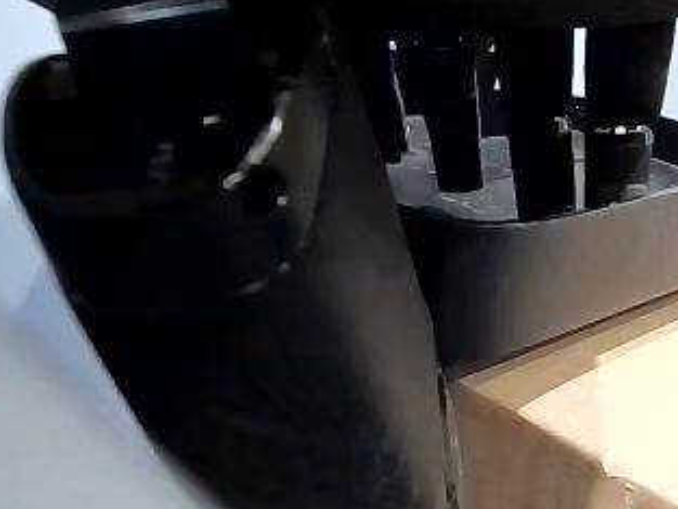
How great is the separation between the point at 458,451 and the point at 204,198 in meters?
0.060

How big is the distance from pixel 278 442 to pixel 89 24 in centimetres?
4.4

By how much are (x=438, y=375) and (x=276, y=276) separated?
34 millimetres

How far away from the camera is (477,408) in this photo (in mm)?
96

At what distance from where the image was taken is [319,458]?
0.071 metres

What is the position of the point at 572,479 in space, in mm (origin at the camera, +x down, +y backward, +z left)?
(31, -86, -32)

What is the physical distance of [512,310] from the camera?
0.303 feet

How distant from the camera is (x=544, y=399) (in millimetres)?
95

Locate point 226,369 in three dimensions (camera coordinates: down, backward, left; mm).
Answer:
(11, -65, 10)

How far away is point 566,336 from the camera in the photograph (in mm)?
114

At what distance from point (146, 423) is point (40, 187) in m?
0.024

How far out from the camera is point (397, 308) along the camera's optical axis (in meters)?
0.072

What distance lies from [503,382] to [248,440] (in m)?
0.045

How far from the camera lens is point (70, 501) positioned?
5.40 inches

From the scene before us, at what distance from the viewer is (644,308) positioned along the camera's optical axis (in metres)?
0.127

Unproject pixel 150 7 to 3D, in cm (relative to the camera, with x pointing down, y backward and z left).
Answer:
(-2.3, -6.3, 1.7)

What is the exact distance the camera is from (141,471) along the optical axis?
14.0 cm
